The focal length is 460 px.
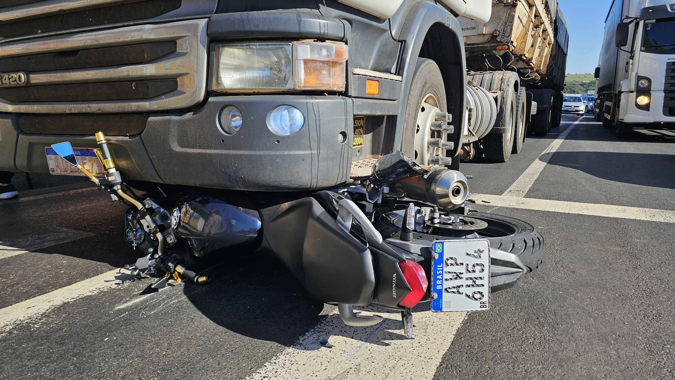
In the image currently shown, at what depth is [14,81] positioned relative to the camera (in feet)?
8.35

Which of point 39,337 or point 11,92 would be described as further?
point 11,92

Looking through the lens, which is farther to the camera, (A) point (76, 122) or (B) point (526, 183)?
(B) point (526, 183)

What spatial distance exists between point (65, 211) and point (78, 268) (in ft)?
5.91

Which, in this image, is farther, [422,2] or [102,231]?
[102,231]

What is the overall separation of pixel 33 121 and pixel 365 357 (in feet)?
7.36

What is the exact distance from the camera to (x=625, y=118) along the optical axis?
11.2 m

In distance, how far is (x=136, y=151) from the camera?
2223 millimetres

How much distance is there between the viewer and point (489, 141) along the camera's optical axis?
24.6ft

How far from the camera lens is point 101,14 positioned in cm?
222

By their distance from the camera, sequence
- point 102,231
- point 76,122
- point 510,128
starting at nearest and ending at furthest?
point 76,122, point 102,231, point 510,128

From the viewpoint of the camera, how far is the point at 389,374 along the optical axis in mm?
1761

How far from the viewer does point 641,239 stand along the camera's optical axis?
341cm

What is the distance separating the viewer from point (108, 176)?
232 cm

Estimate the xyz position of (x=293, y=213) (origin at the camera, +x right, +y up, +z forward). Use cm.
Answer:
(-20, -11, 210)

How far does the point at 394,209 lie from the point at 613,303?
1229 mm

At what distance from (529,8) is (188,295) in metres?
8.78

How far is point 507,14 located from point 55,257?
7376 millimetres

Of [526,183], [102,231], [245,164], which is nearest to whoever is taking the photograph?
[245,164]

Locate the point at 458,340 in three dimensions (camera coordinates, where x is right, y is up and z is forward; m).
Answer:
(0.53, -0.66, 2.00)

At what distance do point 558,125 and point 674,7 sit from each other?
7.25 meters

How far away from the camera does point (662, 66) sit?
10164 millimetres

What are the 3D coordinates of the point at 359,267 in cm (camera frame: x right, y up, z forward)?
(9, -30, 178)
